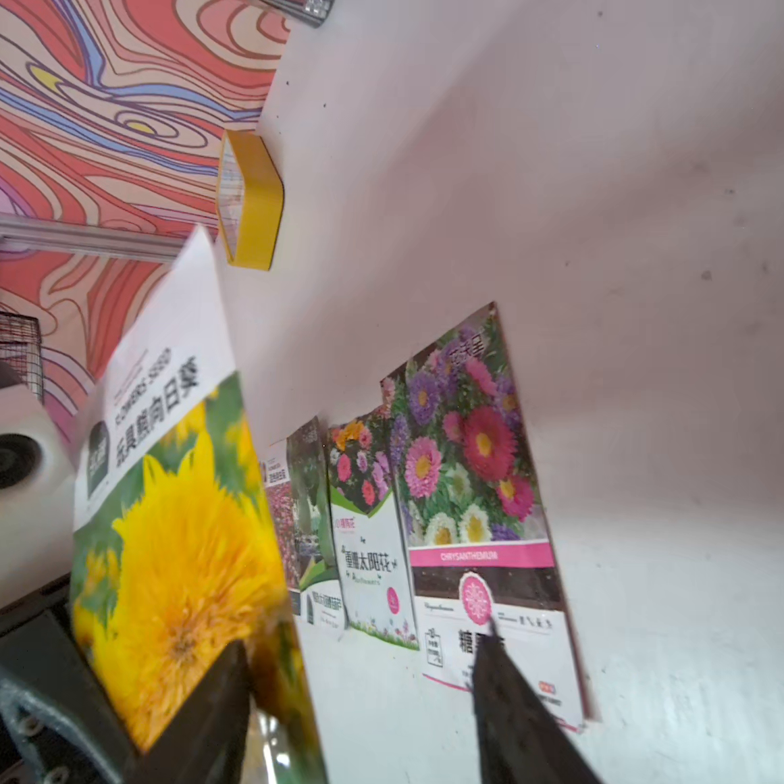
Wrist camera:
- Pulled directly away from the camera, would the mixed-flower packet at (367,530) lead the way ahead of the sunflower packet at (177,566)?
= yes
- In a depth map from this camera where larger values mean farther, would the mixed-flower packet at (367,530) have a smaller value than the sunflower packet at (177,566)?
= no
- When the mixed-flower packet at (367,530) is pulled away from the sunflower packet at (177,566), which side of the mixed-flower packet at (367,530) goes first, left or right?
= right
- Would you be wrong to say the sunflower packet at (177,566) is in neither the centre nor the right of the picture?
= no
